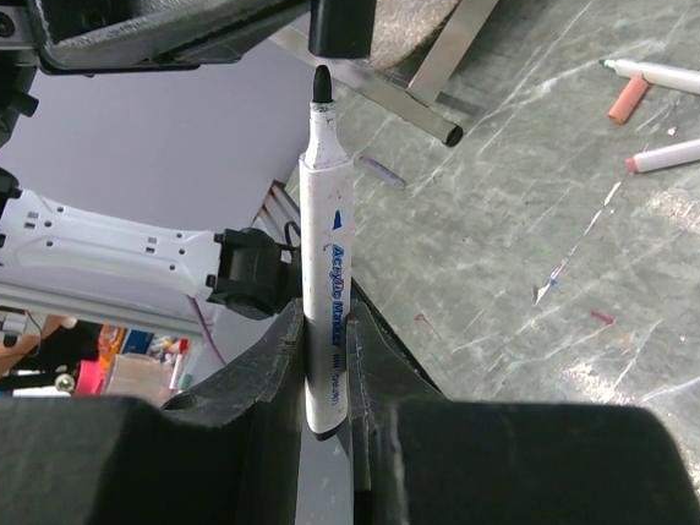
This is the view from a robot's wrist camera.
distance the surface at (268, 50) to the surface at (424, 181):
363 mm
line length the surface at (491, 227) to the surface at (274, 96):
465 mm
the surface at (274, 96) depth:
742 mm
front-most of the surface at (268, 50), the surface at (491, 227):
the surface at (491, 227)
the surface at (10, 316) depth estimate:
871 mm
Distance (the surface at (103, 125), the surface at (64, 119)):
50 mm
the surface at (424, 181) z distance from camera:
506 mm
